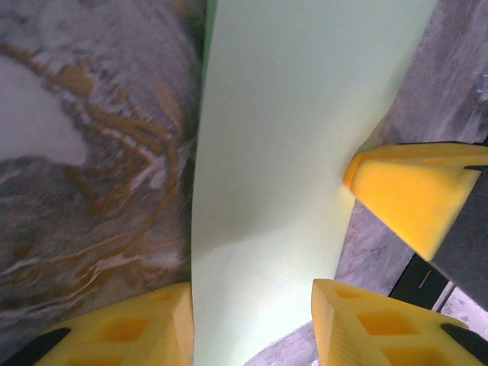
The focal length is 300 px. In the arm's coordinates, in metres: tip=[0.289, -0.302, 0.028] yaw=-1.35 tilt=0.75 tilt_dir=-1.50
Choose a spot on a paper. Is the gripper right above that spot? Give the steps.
Paper: at (306, 74)
Where the gripper would land: (225, 271)
Error right in the picture ≈ 0.032 m
Error up in the picture ≈ 0.060 m
Picture right, in the arm's axes = (cos(yaw), sin(yaw)) = (cos(-1.35), sin(-1.35)) = (0.219, -0.976)
Picture up, in the arm's axes = (-sin(yaw), cos(yaw)) = (0.976, 0.219)
Move = error right × picture right + error up × picture up = 0.032 × (0.219, -0.976) + 0.060 × (0.976, 0.219) = (0.066, -0.018) m
Target = tip + move = (0.289, -0.302) + (0.066, -0.018) = (0.355, -0.320) m
Distance to move = √(0.066² + (-0.018)²) = 0.068 m
Lined up (within 0.02 m)? 0.068 ≥ 0.02, so no
